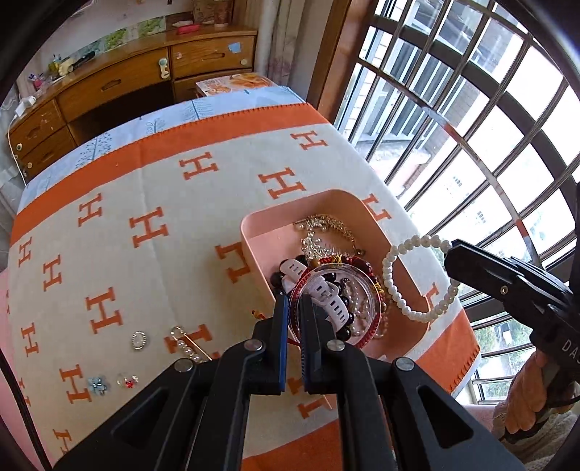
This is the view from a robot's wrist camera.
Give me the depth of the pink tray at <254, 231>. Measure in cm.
That's 22.2 cm.
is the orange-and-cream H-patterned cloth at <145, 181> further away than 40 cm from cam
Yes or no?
no
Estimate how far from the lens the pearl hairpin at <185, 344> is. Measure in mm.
The depth is 177 mm.
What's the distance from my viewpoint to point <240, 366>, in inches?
2.6 in or so.
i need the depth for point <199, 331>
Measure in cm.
Estimated at 18.6 cm.
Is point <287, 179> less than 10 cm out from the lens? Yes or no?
no
